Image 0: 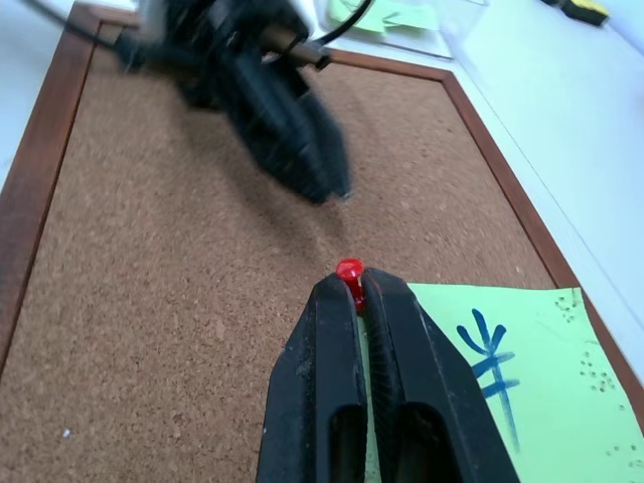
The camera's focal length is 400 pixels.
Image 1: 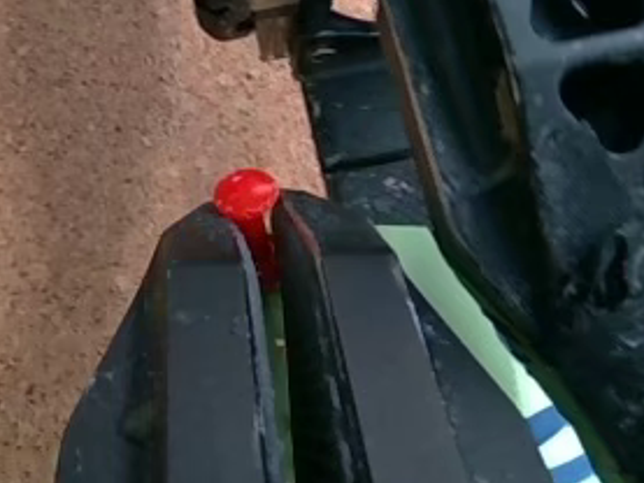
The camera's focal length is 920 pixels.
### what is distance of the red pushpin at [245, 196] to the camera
84 millimetres

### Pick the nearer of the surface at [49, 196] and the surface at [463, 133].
the surface at [463, 133]

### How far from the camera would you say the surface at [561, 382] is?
81 millimetres

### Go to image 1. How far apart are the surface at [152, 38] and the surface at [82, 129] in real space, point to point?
32 millimetres

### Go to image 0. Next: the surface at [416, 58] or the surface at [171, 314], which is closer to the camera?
the surface at [171, 314]

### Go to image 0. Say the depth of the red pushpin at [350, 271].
95 millimetres

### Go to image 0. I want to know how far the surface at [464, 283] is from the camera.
206 millimetres

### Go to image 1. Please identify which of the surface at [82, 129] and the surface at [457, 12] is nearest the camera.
the surface at [457, 12]

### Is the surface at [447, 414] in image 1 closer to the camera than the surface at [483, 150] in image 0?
yes

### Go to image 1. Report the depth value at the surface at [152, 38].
197 millimetres

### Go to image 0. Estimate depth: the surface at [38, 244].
157 millimetres

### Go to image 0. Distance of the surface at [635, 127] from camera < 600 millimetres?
yes

